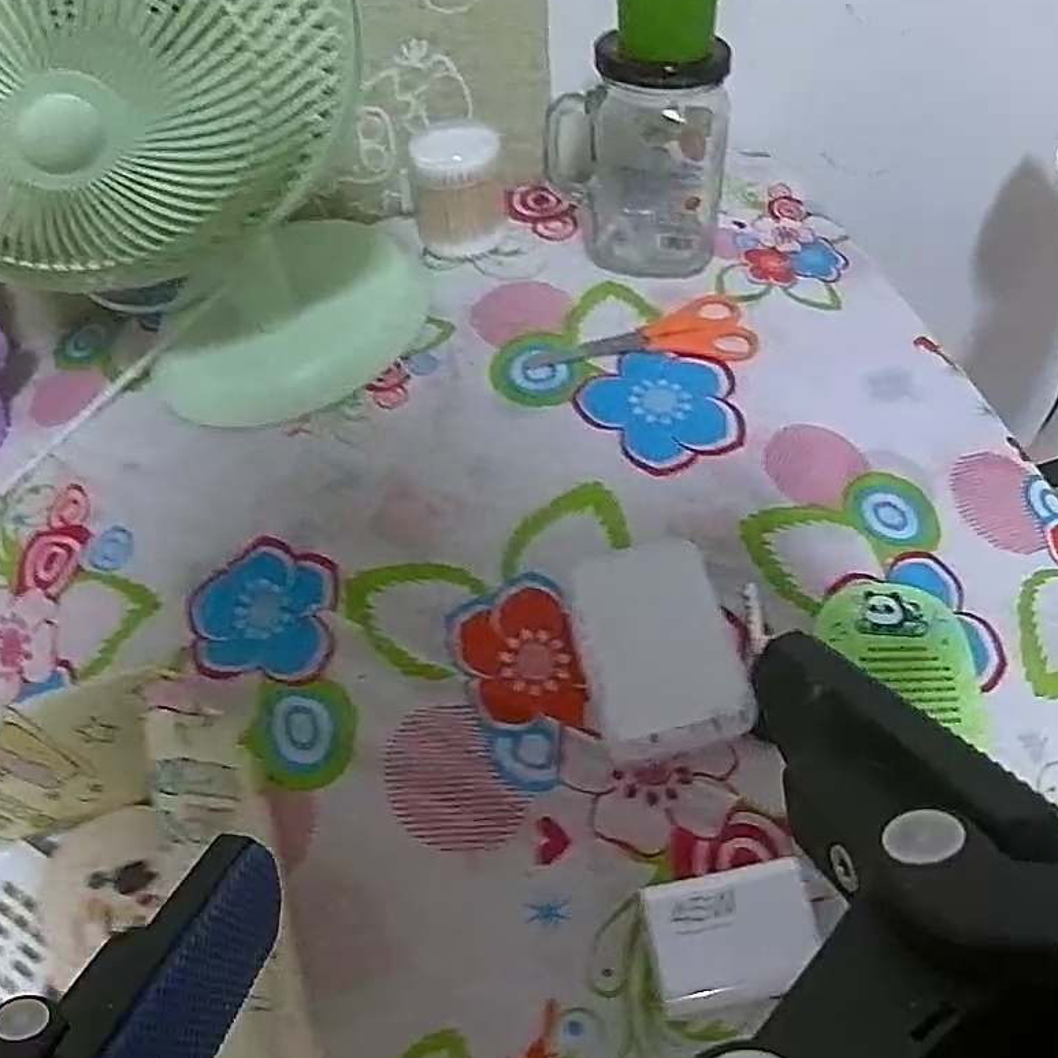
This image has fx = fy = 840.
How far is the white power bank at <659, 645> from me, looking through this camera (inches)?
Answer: 12.5 in
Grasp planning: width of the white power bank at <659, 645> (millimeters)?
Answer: 58 mm
